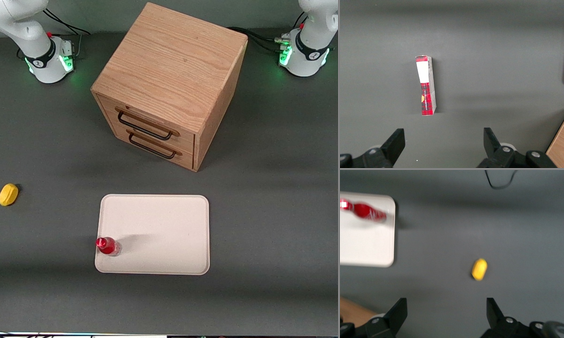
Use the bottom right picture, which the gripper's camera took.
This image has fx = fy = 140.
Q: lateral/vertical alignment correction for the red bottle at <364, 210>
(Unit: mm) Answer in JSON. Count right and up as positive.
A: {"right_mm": -258, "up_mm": 152}
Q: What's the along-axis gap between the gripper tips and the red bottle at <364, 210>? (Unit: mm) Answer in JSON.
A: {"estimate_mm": 266}
